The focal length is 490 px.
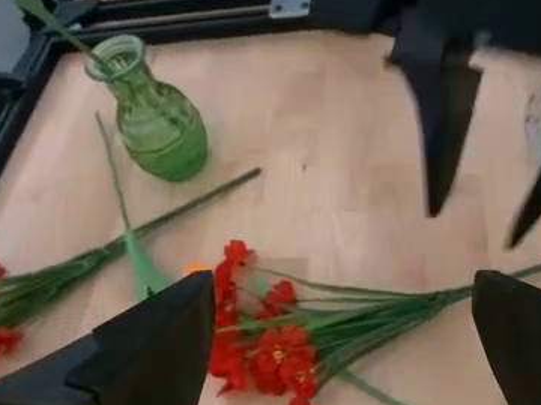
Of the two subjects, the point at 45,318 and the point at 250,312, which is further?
the point at 45,318

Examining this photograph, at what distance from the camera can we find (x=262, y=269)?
1.312 feet

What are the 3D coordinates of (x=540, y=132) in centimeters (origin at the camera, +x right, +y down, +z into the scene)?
(21.4, -5.6, 37.3)

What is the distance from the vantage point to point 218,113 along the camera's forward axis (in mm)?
513

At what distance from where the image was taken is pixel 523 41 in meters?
0.178

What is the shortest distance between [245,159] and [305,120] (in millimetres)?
71

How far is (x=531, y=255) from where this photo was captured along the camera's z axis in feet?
1.154

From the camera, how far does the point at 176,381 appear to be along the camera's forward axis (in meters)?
0.084

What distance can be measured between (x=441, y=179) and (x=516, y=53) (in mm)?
62

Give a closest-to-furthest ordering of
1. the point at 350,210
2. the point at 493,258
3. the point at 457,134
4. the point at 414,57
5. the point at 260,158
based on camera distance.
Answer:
the point at 414,57
the point at 457,134
the point at 493,258
the point at 350,210
the point at 260,158

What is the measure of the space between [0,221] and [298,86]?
12.97 inches

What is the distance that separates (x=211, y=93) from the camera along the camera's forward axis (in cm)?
53.2

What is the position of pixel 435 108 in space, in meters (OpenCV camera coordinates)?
(0.070, -0.040, 0.205)

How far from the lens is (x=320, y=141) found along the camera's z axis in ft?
1.508

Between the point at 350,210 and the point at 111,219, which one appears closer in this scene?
the point at 350,210

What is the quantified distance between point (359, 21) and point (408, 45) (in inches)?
0.90

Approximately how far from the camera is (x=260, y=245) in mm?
414
